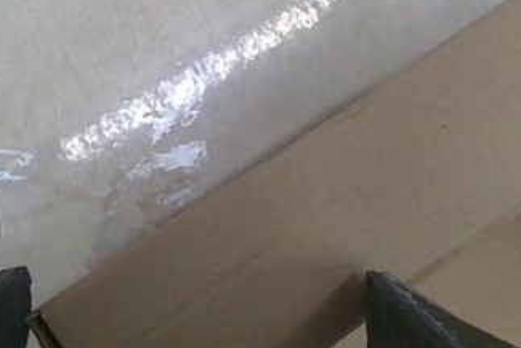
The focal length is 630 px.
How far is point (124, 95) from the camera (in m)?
0.25
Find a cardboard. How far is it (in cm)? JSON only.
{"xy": [189, 326], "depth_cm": 14.4}
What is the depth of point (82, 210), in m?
0.24
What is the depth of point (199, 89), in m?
0.26
